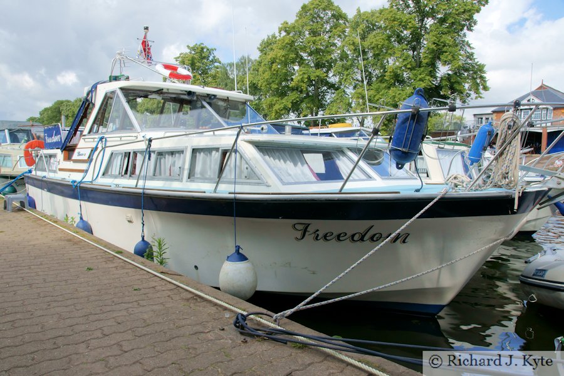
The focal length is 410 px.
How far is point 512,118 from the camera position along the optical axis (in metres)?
4.00

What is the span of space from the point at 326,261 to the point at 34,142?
1175 cm

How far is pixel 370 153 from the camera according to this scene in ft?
20.8

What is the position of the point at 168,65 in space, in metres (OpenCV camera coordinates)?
(-2.56, -2.76, 9.33)

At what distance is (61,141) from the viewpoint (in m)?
9.16

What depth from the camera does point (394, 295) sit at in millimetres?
5031

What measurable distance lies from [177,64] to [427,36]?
49.3ft

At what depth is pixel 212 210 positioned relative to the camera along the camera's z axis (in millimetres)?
4980

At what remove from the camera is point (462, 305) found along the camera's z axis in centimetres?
634

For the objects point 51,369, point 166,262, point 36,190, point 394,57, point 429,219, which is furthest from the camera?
point 394,57

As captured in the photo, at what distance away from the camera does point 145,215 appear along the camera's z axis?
20.0 feet

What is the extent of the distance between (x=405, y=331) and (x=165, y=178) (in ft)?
12.6

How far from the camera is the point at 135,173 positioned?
668 centimetres

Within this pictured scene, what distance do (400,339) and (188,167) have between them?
349 cm

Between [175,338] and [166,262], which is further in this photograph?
[166,262]

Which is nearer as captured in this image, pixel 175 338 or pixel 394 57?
pixel 175 338

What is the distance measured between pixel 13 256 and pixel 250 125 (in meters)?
3.95

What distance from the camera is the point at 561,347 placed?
5.05 meters

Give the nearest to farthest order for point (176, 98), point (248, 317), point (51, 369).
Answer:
1. point (51, 369)
2. point (248, 317)
3. point (176, 98)

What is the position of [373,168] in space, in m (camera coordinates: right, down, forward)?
(1.32, -0.28, 5.99)

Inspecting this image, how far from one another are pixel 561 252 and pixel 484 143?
2.12m

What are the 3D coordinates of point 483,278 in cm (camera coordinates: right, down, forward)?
(381, 171, 785)

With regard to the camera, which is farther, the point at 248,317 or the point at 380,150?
the point at 380,150
